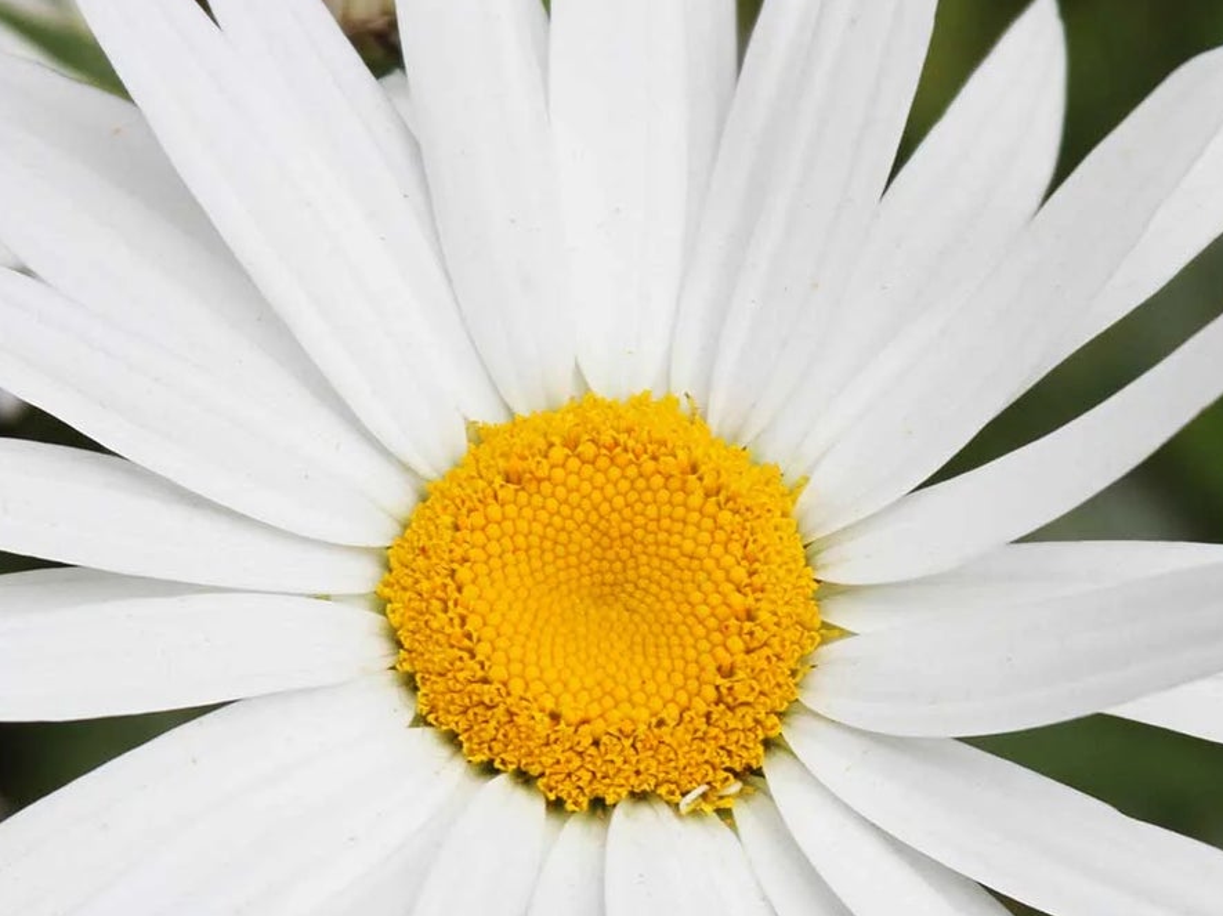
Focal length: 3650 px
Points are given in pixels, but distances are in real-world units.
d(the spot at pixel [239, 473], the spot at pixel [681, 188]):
1 inch
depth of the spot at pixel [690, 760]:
7 inches
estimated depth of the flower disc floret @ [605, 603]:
7 inches
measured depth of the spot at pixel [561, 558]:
7 inches
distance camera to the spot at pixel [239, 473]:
7 inches
